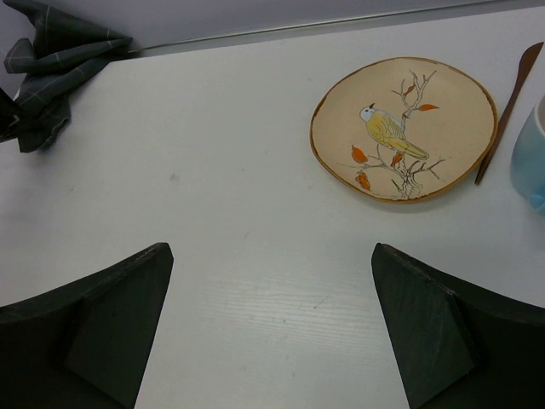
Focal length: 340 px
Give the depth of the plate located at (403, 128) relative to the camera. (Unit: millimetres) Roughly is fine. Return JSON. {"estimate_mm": 398}
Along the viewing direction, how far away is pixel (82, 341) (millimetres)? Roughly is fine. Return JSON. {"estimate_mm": 82}
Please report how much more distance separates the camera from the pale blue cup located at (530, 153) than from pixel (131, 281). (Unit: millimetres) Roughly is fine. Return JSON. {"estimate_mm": 174}
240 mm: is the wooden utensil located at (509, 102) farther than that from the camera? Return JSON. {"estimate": true}
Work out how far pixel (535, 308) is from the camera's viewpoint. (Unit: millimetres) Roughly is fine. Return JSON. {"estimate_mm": 74}
